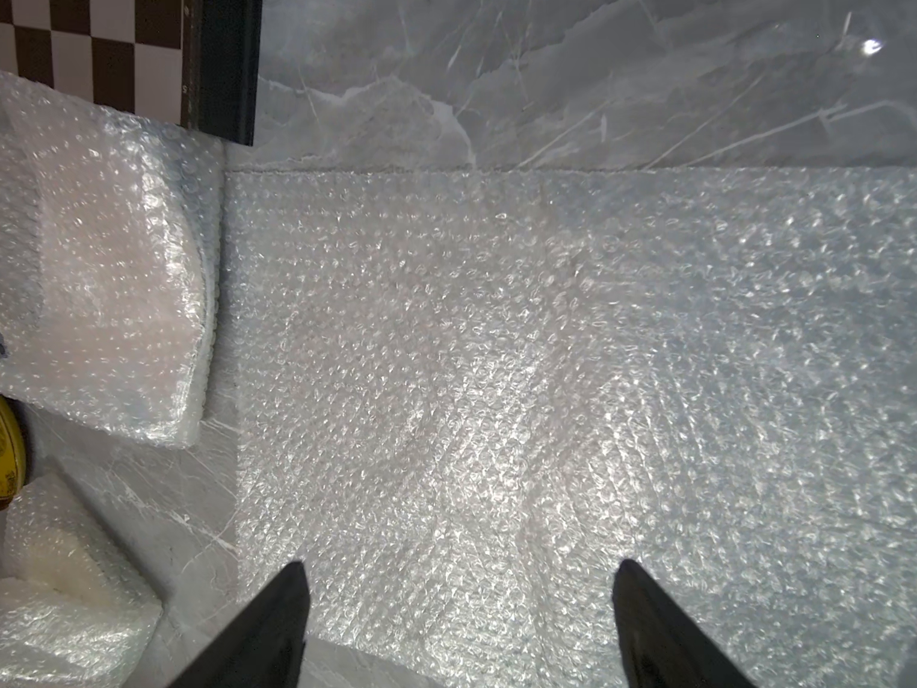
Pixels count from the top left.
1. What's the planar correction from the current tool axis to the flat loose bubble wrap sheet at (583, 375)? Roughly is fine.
Right: 0.07m; down: 0.02m.
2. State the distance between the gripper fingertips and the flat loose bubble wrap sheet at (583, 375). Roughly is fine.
Approximately 0.15m.
